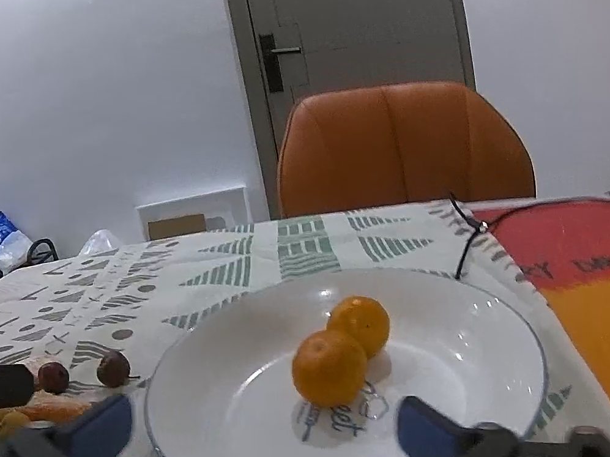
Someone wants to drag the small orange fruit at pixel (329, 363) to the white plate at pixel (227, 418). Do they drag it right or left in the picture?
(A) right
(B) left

B

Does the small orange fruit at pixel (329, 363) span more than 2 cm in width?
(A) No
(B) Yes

B

